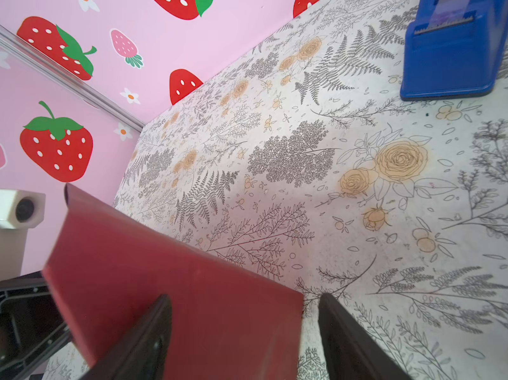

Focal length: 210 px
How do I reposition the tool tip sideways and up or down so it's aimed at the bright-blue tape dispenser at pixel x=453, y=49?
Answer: right by 15.3 cm, up by 10.0 cm
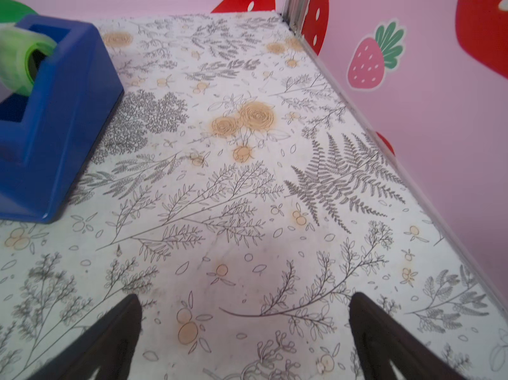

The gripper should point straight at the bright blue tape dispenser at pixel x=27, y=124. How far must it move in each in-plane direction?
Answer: left by 14.3 cm, up by 5.7 cm
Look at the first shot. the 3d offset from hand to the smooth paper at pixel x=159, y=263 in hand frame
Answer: left by 3.9 cm, up by 1.3 cm, forward by 1.1 cm
